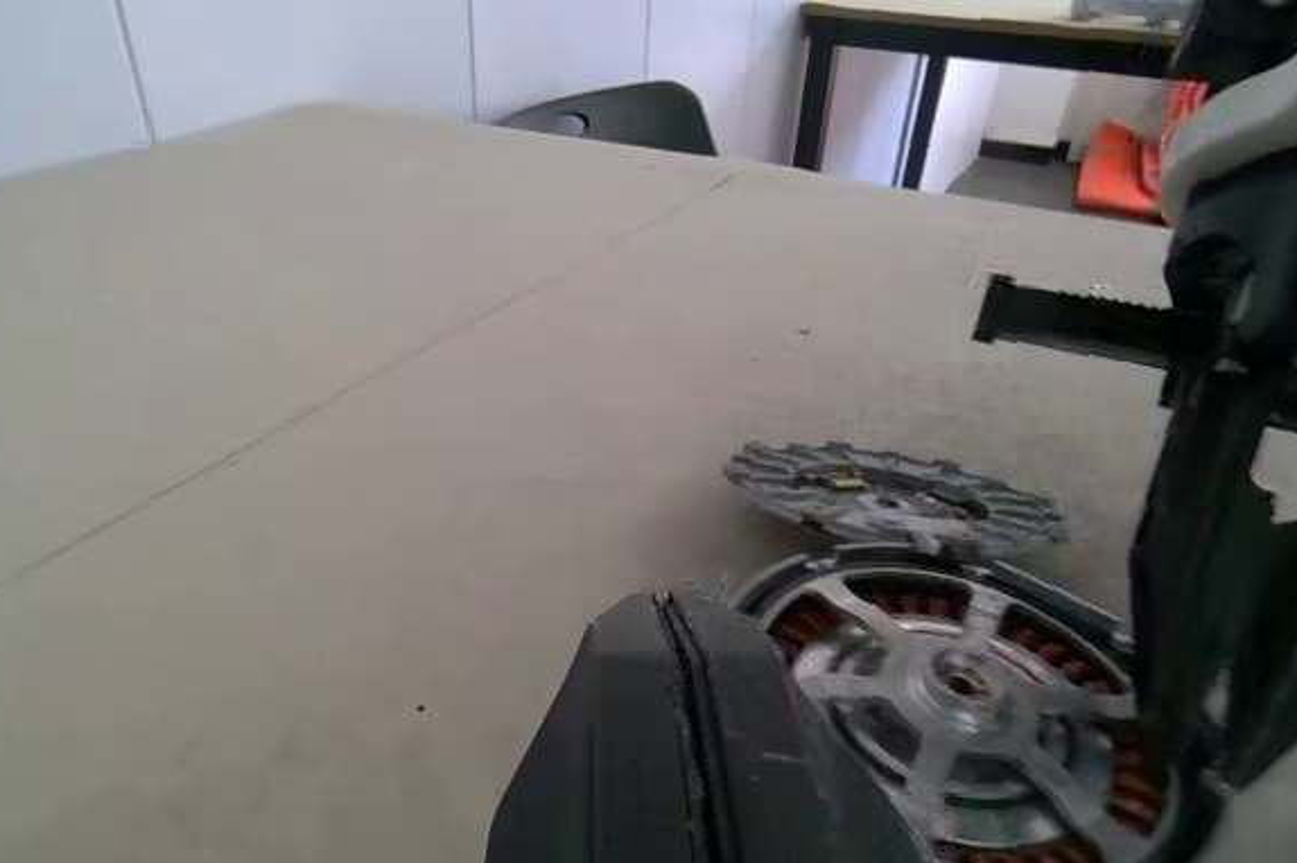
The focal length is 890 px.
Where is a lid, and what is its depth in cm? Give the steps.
Pixel: (895, 489)
Opposite edges: (726, 473), (1067, 530)
Size in pixels = sqrt((1067 - 726)**2 + (530 - 473)**2) = 346 px
True size ~ 9.3 cm
Distance from the camera = focal length * true size / size in pixels = 890 * 9.3 / 346 = 23.9 cm
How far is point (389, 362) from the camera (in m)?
0.345
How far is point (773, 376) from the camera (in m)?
0.341
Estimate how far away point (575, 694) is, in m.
0.079
